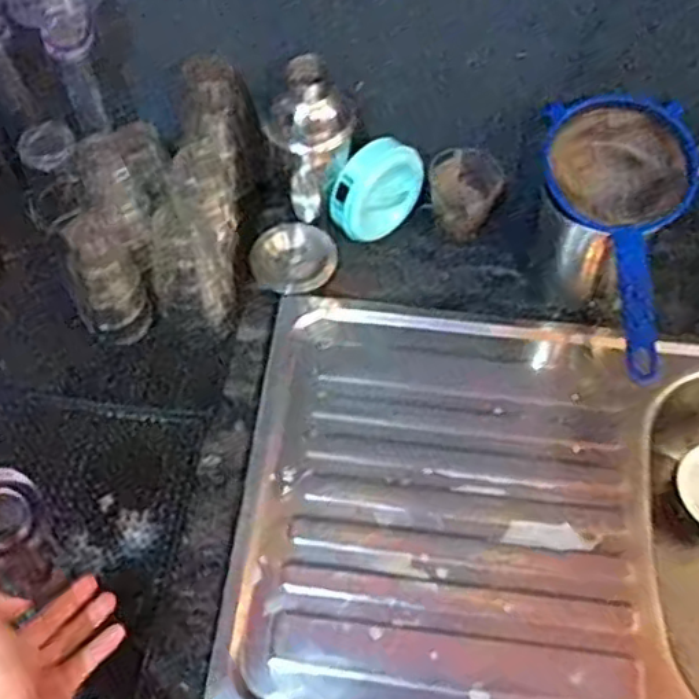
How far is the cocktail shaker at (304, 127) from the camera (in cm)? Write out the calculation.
Edges: (308, 53), (310, 223)
Physical size ≈ 16.6 cm
Apparent size = √((310 − 308)² + (223 − 53)²) = 170 px
Focal length ≈ 830 px
Depth = focal length × physical size / apparent size = 830 × 16.6 / 170 = 81.0 cm
